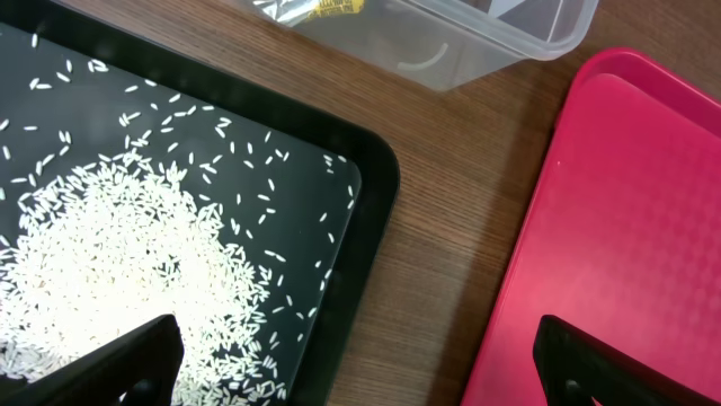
Query: Tell me the horizontal and vertical moves to align the end effector with the black tray at pixel (65, 27). Give it in mm. Number only. Use signs: + is left and down.
Result: 139, -72
Query: What's the approach distance from the fingertips to the black tray at pixel (65, 27), in mm? Number only.
Result: 119
